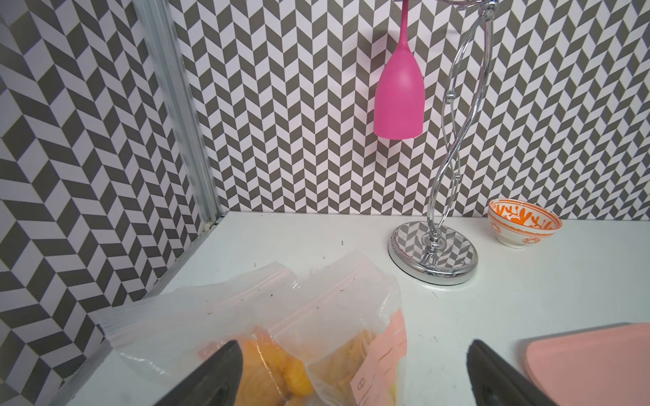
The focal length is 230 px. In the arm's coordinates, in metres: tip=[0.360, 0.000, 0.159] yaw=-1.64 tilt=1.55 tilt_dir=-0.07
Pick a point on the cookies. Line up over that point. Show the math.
Cookies: at (278, 365)
Where the gripper would land: below the picture
Gap right in the picture ≈ -0.051 m
Gap up in the picture ≈ 0.057 m
Picture right, in the arm's axes = (cos(yaw), sin(yaw)) = (cos(-1.64), sin(-1.64)) = (-0.069, -0.998)
Picture up, in the arm's axes = (-sin(yaw), cos(yaw)) = (0.998, -0.069)
Move = gap right * picture right + gap up * picture up = -0.051 * (-0.069, -0.998) + 0.057 * (0.998, -0.069) = (0.060, 0.047) m
Target = tip + move = (0.360, 0.000) + (0.060, 0.047) = (0.420, 0.047) m
Distance to move = sqrt(0.060^2 + 0.047^2) = 0.076 m
Lined up before the move (within 0.02 m)? 0.076 >= 0.02, so no
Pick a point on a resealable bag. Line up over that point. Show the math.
Resealable bag: at (245, 309)
Where the gripper would land: below the picture
Gap right in the picture ≈ -0.116 m
Gap up in the picture ≈ 0.141 m
Picture right, in the arm's axes = (cos(yaw), sin(yaw)) = (cos(-1.64), sin(-1.64)) = (-0.069, -0.998)
Picture up, in the arm's axes = (-sin(yaw), cos(yaw)) = (0.998, -0.069)
Move = gap right * picture right + gap up * picture up = -0.116 * (-0.069, -0.998) + 0.141 * (0.998, -0.069) = (0.149, 0.106) m
Target = tip + move = (0.360, 0.000) + (0.149, 0.106) = (0.509, 0.106) m
Distance to move = sqrt(0.149^2 + 0.106^2) = 0.183 m
Lined up before the move (within 0.02 m)? 0.183 >= 0.02, so no
